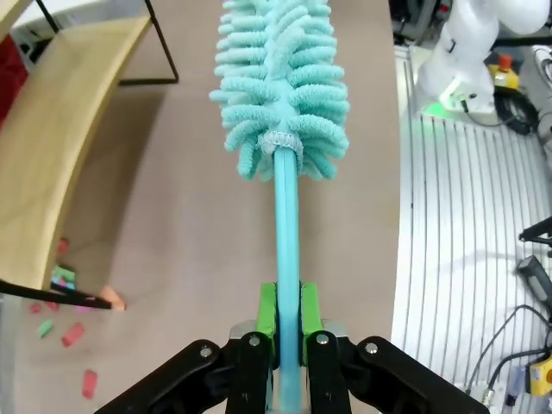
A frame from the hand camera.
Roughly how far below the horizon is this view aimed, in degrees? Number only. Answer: 71
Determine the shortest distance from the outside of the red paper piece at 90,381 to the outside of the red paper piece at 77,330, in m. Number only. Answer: 0.046
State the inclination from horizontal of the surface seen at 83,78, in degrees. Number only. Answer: 1
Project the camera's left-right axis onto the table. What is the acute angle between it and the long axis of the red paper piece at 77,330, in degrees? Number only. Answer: 42
